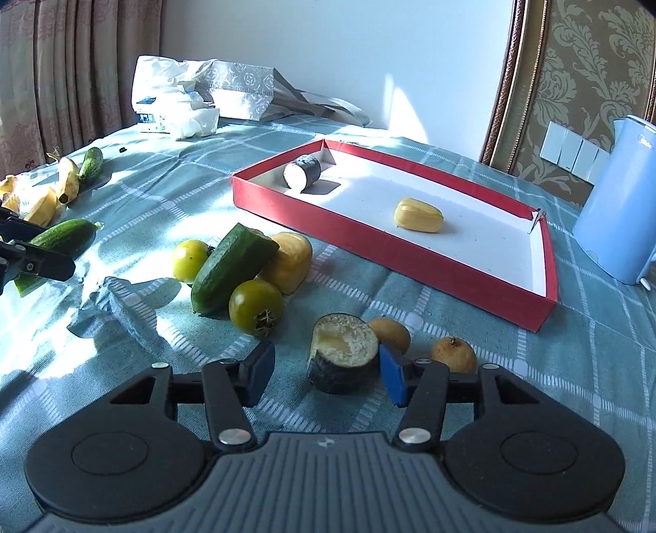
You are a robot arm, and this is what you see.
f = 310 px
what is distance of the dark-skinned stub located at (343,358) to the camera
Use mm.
147
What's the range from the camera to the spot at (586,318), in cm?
22.6
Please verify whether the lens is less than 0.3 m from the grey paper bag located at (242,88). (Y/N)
N.
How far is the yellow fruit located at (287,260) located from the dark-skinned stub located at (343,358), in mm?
92
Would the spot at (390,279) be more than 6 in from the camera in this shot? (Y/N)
Y.
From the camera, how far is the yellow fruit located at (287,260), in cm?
21.5
